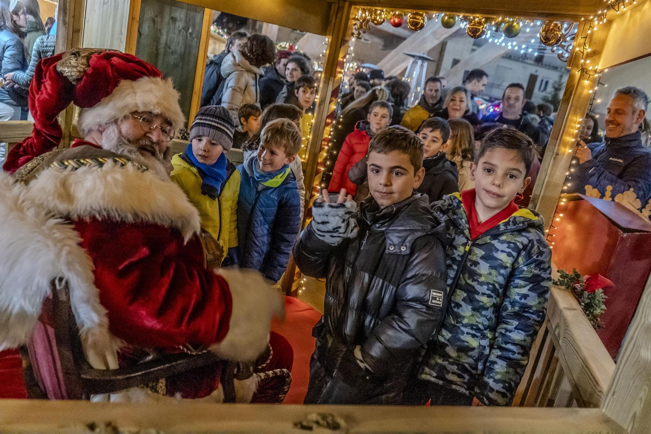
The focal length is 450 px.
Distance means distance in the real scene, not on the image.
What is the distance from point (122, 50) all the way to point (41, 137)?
1.85 meters

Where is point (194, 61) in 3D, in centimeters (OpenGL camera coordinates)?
(-101, 121, -349)

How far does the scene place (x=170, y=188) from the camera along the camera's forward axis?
1207 millimetres

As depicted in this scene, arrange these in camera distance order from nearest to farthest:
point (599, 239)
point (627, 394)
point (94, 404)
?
point (94, 404) → point (627, 394) → point (599, 239)

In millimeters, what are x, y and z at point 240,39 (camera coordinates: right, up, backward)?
(-668, 1391, -3523)

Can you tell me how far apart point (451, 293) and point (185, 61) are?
276cm

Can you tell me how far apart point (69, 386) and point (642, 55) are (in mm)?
2993

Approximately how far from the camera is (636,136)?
98.2 inches

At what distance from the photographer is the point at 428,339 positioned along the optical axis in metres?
1.62

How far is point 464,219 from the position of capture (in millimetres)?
1752

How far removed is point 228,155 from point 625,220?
2708 millimetres

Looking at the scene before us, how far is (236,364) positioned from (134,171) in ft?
2.12

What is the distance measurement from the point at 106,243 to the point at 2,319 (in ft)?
0.97

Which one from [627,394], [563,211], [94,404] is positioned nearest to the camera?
[94,404]

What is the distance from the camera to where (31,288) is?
1005 mm

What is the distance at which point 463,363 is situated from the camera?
172 centimetres

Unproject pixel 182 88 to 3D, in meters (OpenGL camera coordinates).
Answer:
(-1.12, 1.00, -3.50)

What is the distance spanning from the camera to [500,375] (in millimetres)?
1620

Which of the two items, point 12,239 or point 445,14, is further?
point 445,14

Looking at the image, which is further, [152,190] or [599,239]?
[599,239]

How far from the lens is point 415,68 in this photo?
23.4 ft

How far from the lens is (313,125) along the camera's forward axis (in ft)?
12.2
